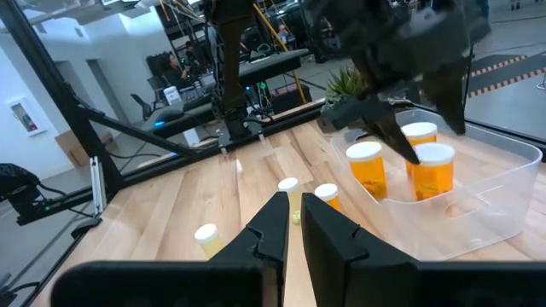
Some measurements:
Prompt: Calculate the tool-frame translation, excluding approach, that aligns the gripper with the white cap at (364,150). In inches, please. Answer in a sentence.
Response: The gripper should go 4.3 in right and 2.6 in down.

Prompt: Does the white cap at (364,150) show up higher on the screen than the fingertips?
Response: Yes.

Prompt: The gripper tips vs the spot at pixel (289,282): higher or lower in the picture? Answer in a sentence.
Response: The gripper tips are higher in the picture.

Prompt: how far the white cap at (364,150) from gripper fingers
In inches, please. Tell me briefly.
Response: 10.8 in, roughly.

